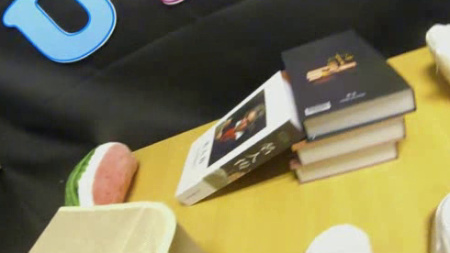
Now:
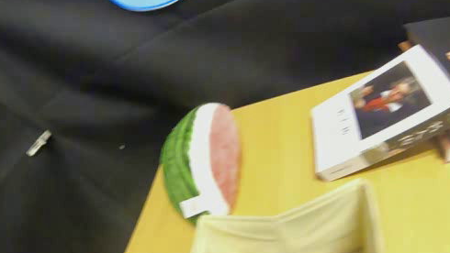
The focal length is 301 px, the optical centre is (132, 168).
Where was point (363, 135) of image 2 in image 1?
[210, 162]
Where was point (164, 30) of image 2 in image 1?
[84, 79]
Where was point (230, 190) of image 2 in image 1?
hidden
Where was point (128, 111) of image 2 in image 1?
[60, 149]
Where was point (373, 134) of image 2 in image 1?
[216, 161]
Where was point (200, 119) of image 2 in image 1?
[96, 155]
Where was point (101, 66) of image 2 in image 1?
[37, 109]
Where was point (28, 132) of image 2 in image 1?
out of view
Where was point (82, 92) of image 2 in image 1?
[23, 130]
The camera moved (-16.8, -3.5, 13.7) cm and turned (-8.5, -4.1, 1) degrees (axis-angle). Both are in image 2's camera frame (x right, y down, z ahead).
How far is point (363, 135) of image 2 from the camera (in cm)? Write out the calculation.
Match in image 1: (210, 162)
Lens distortion: too large to triangulate
Depth ≈ 34.5 cm
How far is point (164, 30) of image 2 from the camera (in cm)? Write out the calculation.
Match in image 1: (84, 79)
Lens distortion: too large to triangulate
Depth ≈ 65.8 cm
